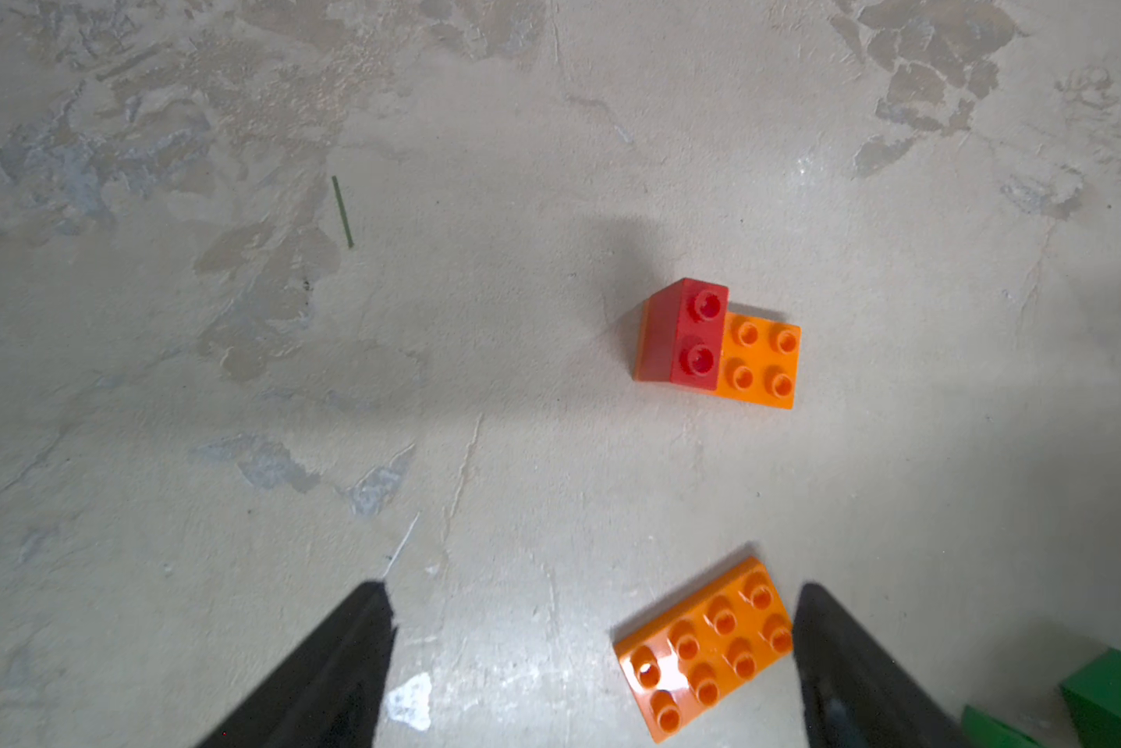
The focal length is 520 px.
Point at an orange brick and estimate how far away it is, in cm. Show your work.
Location: (721, 636)
Opposite edges: (634, 696), (780, 600)
Size in pixels = √((780 - 634)² + (696 - 600)²) = 175 px
Real size ≈ 6.2 cm
Depth = focal length × real size / size in pixels = 520 × 6.2 / 175 = 18.4 cm
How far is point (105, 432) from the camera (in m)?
0.178
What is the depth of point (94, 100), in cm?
19.0
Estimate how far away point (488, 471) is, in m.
0.195
